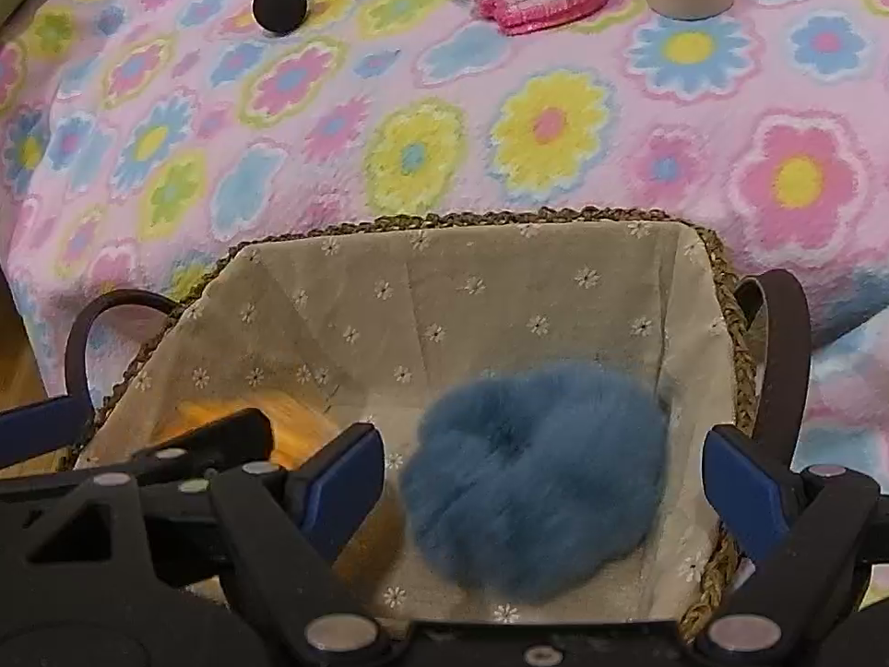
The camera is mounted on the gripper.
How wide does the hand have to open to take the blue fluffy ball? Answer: 10.3 cm
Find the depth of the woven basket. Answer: 30.8 cm
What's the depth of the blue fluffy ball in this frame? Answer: 24.5 cm
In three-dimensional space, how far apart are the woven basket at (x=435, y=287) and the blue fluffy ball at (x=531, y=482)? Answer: 10.5 cm
